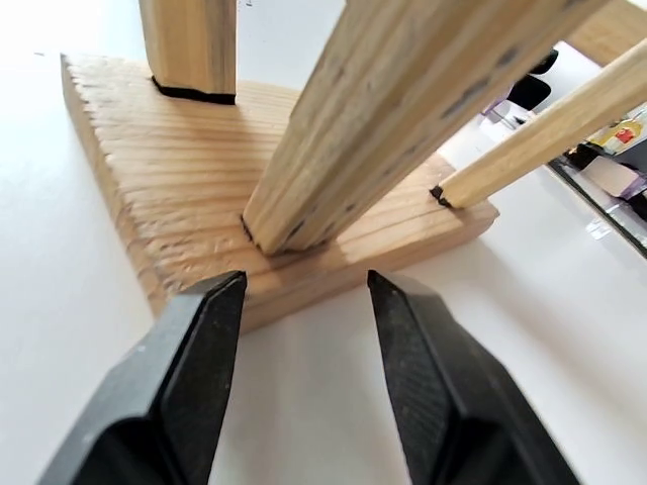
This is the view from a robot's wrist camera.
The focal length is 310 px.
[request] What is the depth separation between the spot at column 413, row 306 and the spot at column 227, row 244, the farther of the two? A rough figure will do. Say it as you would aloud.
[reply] forty-two millimetres
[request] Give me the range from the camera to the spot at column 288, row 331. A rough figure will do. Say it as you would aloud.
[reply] one hundred twenty-four millimetres
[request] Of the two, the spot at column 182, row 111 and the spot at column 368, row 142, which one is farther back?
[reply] the spot at column 182, row 111
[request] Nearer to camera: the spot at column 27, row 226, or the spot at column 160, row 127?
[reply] the spot at column 27, row 226
